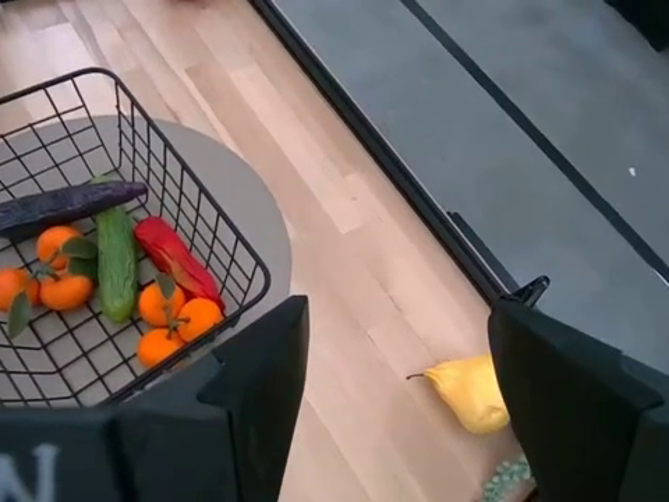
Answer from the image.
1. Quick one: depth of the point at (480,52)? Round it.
About 1.84 m
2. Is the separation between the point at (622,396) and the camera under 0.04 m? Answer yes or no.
No
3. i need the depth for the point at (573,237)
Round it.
About 1.54 m
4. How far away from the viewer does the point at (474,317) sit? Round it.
About 0.54 m
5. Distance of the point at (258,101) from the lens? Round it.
About 0.62 m
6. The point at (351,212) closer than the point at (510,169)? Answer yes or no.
Yes
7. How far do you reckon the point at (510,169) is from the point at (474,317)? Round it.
About 1.23 m
